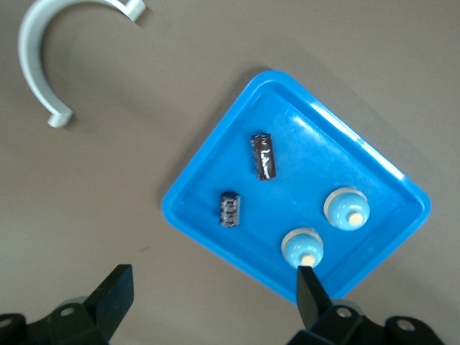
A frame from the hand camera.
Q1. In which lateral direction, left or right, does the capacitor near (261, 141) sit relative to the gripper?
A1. right

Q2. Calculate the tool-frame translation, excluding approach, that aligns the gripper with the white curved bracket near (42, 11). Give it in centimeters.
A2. 21.5 cm left / 24.2 cm up

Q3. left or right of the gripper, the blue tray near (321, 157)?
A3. right

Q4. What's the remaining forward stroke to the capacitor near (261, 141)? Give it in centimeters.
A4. around 21.5 cm

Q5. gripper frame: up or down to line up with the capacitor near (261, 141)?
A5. up

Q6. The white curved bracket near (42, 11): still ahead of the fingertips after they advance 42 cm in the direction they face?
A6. nope

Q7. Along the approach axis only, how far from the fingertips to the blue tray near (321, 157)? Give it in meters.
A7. around 0.250 m

